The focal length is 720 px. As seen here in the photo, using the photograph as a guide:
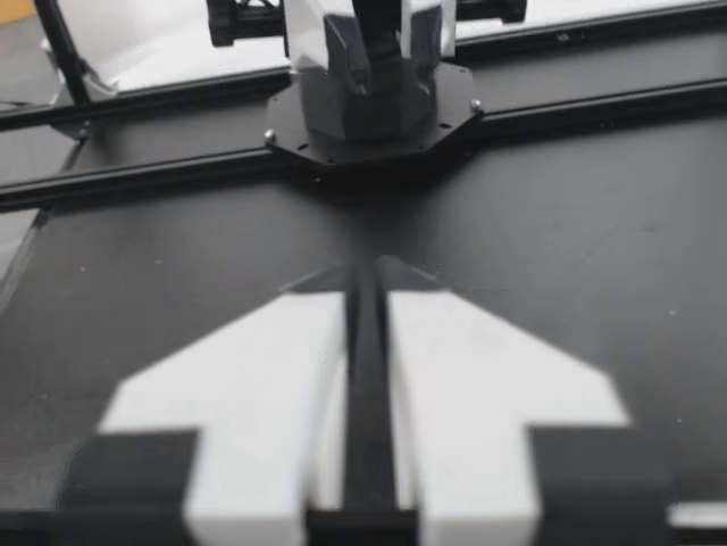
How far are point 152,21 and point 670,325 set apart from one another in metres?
0.782

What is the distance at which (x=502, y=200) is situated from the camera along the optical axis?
0.584 metres

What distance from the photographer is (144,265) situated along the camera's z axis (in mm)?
580

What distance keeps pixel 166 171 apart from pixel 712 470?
0.511 metres

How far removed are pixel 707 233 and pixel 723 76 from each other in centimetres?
23.1

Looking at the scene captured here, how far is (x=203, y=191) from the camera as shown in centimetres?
65.9

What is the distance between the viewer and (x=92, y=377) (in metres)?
0.489

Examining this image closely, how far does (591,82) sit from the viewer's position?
723 millimetres

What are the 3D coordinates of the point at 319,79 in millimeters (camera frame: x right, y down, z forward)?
(-34, -173, 613)

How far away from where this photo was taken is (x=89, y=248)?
0.611 meters

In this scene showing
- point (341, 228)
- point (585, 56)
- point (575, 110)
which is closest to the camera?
point (341, 228)

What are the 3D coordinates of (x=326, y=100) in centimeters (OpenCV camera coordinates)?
(-2.9, -15.8, 62.5)

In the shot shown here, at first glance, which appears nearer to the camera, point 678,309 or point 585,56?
point 678,309

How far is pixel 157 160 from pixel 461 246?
31.2cm

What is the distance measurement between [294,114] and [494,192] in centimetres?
21.7

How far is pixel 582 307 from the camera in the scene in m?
0.476

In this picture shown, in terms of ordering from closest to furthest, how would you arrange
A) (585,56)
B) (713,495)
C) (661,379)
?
(713,495) → (661,379) → (585,56)

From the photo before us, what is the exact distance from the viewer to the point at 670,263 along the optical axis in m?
0.499

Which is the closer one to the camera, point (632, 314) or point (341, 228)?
point (632, 314)

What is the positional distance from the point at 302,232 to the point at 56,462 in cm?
25.2

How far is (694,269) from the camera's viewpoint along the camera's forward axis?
0.492 metres

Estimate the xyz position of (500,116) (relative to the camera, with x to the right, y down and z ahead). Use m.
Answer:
(0.129, -0.153, 0.663)
